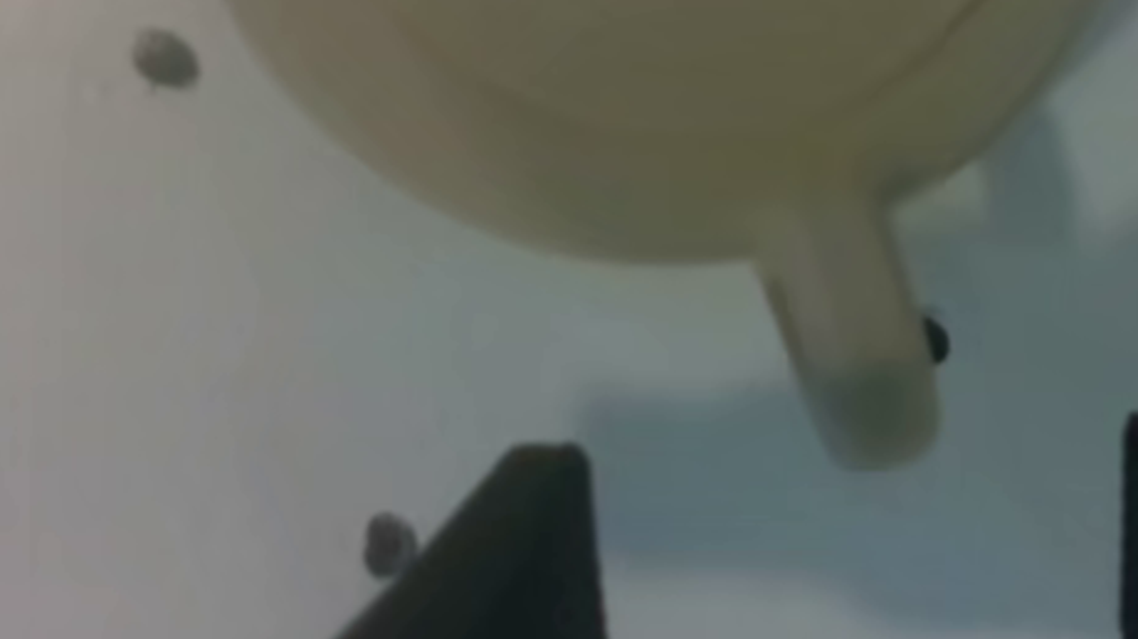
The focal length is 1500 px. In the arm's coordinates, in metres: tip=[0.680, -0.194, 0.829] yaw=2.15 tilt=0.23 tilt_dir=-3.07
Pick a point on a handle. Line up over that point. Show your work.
Handle: pixel (850, 351)
Going straight down, the gripper lands at: (799, 428)
Gap right in the picture: about 0.004 m
Gap up in the picture: about 0.007 m
Picture right, in the arm's axes = (cos(yaw), sin(yaw)) = (cos(2.15), sin(2.15)) = (-0.547, 0.837)
Picture up, in the arm's axes = (-sin(yaw), cos(yaw)) = (-0.837, -0.547)
Move = gap right * picture right + gap up * picture up = 0.004 * (-0.547, 0.837) + 0.007 * (-0.837, -0.547) = (-0.008, 0.000) m
New position = tip + move = (0.680, -0.194) + (-0.008, 0.000) = (0.672, -0.194) m
Distance to move = sqrt((-0.008)^2 + 0.000^2) = 0.008 m
Lined up before the move (within 0.02 m)? 0.008 < 0.02, so yes
